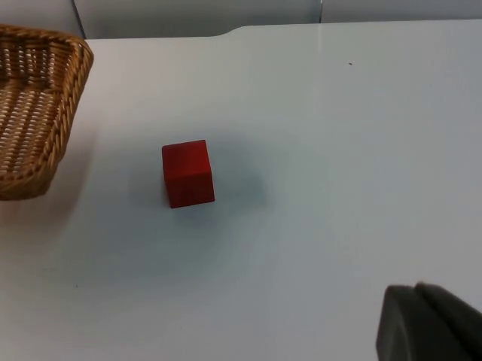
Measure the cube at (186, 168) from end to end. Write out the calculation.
Actual size: about 6.7 cm
Opposite edges: (182, 143), (192, 204)
Size in pixels = sqrt((192 - 182)^2 + (204 - 143)^2) = 62 px
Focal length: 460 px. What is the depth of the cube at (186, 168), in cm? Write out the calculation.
Depth = focal length * actual size / size in pixels = 460 * 6.7 / 62 = 49.7 cm
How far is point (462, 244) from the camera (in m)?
0.455
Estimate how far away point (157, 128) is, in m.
0.589
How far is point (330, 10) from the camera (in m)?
0.755
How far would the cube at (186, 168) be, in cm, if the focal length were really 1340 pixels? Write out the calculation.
Depth = focal length * actual size / size in pixels = 1340 * 6.7 / 62 = 144.8 cm
